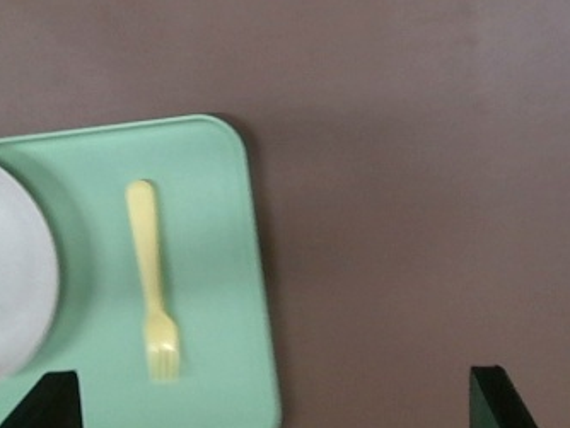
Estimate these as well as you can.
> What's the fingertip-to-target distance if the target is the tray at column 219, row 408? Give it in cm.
About 39.1 cm from the tray at column 219, row 408.
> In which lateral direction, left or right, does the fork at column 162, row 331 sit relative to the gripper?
The fork at column 162, row 331? left.
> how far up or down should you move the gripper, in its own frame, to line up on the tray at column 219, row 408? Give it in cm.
Shift 19.3 cm down.
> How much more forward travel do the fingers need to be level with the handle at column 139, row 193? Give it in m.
0.349 m more.
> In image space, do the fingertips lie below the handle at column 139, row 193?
Yes.
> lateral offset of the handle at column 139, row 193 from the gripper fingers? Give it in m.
Best guess: 0.126 m left.
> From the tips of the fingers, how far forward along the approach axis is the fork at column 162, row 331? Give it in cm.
Approx. 34.2 cm.
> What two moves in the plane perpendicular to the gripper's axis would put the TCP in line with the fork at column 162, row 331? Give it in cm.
Go 10.9 cm left and 13.3 cm down.
